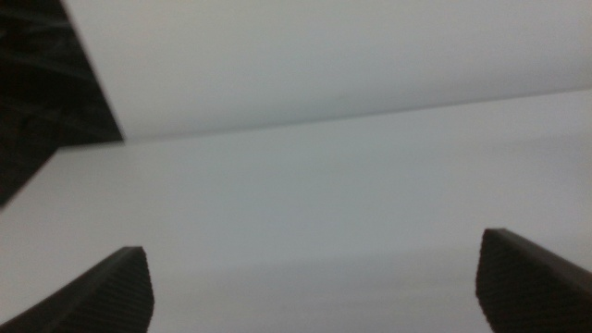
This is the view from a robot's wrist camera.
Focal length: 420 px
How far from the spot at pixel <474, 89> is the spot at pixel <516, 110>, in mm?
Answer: 76 millimetres
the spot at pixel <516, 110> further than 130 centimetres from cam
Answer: no
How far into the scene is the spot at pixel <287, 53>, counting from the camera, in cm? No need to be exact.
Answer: 58 centimetres
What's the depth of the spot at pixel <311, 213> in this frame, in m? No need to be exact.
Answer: 0.42 metres
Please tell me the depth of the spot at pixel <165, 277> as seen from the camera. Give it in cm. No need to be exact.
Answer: 36 centimetres
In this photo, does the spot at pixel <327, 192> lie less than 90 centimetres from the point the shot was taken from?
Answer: yes
